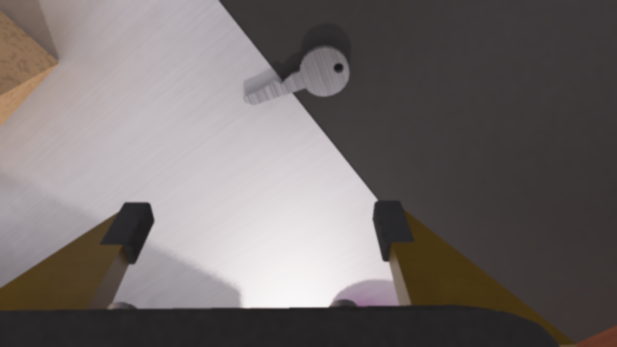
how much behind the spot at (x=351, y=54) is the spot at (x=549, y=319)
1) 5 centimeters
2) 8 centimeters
2
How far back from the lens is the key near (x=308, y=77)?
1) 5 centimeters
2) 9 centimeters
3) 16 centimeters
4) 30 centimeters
3
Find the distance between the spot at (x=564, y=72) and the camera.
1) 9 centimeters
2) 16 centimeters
2
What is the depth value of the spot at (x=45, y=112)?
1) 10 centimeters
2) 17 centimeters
2
